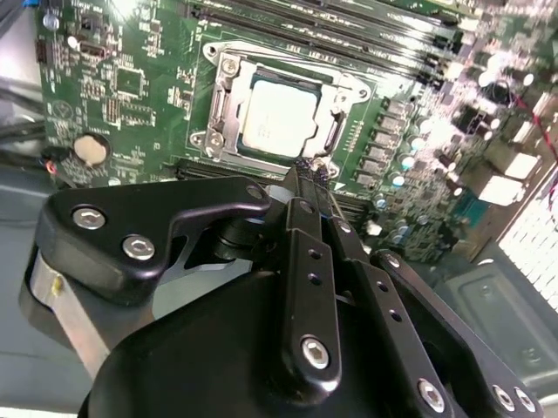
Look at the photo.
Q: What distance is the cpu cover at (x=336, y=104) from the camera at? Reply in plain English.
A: It's roughly 21.2cm from the lens.
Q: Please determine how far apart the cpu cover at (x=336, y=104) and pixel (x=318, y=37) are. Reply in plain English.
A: Close to 3.9cm.
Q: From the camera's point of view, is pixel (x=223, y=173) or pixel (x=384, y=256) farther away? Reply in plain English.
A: It would be pixel (x=223, y=173).
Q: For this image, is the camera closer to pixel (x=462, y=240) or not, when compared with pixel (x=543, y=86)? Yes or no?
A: No.
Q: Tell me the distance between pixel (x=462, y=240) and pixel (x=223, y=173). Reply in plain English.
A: Roughly 17.6cm.
